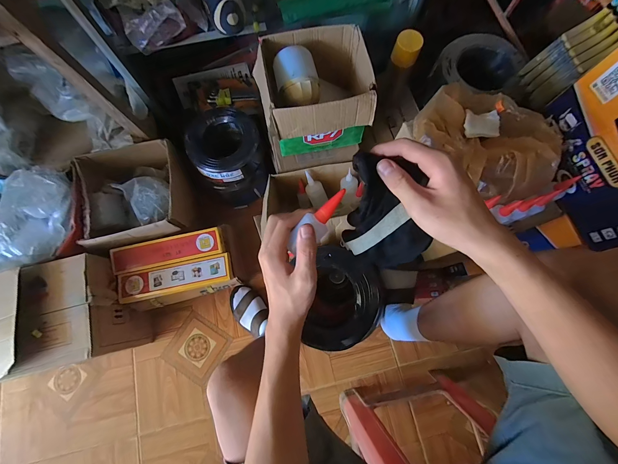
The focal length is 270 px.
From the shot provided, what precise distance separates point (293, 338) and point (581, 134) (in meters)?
0.58

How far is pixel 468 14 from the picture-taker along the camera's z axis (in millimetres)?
920

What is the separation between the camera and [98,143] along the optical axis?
2.482 ft

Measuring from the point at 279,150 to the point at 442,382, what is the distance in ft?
2.58

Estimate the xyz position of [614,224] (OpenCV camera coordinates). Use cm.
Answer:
(51.5, -1.2, 45.9)

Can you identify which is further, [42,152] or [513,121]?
[42,152]

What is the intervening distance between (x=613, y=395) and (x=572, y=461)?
122 mm

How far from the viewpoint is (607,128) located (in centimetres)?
42.4

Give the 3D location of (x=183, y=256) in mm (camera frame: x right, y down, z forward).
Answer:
(-353, 70, 761)

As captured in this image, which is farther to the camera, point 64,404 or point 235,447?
point 64,404

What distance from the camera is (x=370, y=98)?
1.829ft

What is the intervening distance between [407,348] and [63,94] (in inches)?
46.88

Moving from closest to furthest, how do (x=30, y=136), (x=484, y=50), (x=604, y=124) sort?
(x=604, y=124) → (x=484, y=50) → (x=30, y=136)

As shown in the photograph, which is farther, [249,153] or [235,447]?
[249,153]

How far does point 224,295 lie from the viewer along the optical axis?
2.896 feet

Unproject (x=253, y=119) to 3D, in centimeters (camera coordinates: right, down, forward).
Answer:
(-16.6, -33.9, 81.8)

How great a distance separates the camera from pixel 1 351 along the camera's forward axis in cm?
60.9

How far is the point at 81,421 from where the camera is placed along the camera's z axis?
0.81 m

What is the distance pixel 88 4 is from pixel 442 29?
1.11 metres

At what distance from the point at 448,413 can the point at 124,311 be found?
990mm

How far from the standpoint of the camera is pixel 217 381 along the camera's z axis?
365mm

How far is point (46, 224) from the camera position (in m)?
0.72

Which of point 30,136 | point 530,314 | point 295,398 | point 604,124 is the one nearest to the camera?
point 530,314
